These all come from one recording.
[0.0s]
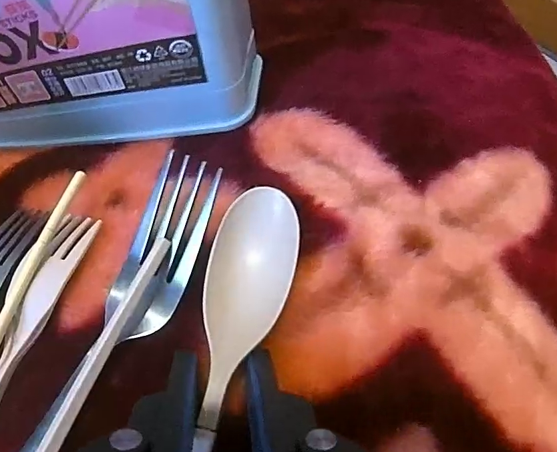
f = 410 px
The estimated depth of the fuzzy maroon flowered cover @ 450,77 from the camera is 8 in.
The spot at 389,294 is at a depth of 5 in.
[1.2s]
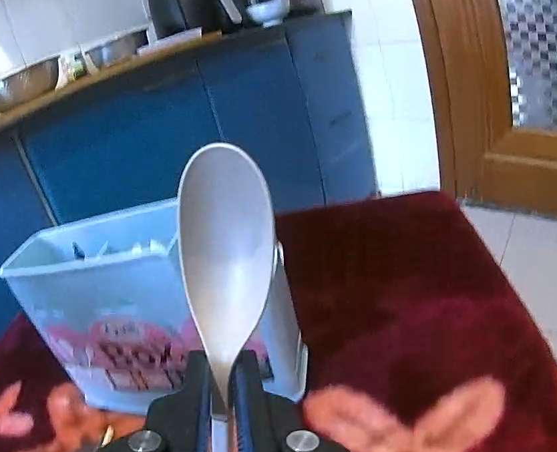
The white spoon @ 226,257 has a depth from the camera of 5 in.
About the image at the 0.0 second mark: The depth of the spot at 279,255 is 5 in.
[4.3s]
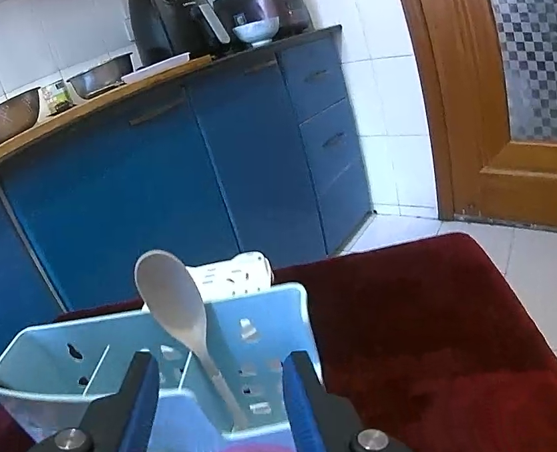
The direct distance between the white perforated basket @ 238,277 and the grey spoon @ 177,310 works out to 5 in.
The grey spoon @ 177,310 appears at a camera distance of 8 in.
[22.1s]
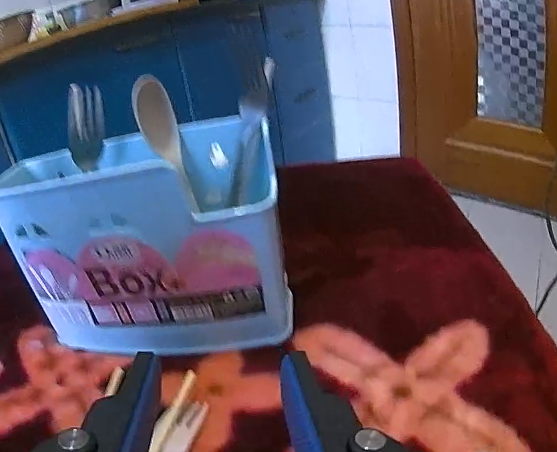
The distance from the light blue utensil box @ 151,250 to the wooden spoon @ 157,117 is 3 in.
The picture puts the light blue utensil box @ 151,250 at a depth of 9 in.
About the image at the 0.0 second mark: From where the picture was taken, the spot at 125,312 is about 5 in away.
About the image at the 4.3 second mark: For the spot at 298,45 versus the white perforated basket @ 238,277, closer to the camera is the white perforated basket @ 238,277.
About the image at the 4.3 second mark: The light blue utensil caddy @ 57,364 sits 9 in from the camera.
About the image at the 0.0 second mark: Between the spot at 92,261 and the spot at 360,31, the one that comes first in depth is the spot at 92,261.
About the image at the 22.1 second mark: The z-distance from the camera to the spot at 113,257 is 9 in.
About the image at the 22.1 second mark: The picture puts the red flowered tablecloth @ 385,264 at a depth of 13 in.
